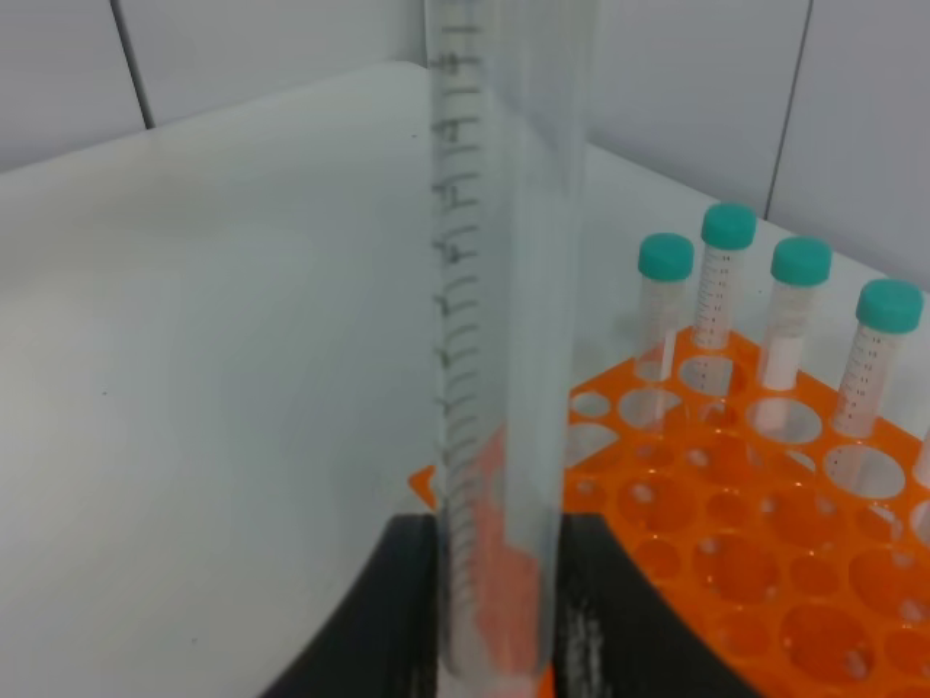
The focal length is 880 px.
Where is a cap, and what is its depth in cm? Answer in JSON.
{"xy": [728, 224], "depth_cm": 34.5}
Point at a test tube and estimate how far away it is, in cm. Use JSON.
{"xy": [890, 309], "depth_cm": 29.9}
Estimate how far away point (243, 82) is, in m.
0.739
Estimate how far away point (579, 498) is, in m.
0.325
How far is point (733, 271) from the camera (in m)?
0.357
